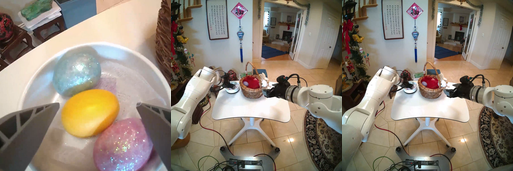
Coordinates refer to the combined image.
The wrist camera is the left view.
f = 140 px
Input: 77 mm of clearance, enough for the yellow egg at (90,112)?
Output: yes
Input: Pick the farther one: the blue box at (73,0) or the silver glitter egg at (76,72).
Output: the blue box
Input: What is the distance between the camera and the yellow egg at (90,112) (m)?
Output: roughly 0.11 m
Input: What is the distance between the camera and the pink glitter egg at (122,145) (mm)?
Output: roughly 95 mm
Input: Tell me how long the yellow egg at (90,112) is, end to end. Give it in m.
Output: roughly 0.05 m
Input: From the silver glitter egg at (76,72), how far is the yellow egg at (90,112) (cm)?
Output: roughly 4 cm
